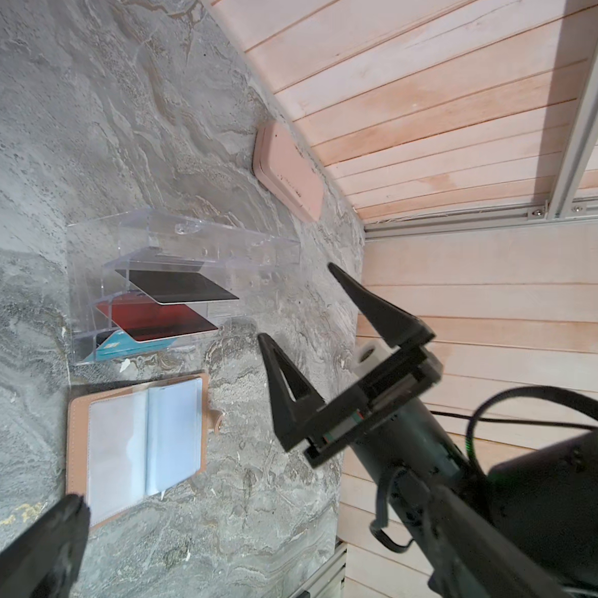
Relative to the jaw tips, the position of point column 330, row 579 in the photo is lower.
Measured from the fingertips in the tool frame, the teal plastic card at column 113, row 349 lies 5 inches to the left, 3 inches down and 7 inches forward.
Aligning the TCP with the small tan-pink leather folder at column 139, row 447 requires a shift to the left.
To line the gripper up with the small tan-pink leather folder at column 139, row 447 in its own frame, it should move 4 inches to the left and 6 inches down.
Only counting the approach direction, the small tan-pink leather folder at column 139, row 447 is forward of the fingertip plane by 6 inches.
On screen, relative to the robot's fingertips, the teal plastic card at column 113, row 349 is higher.
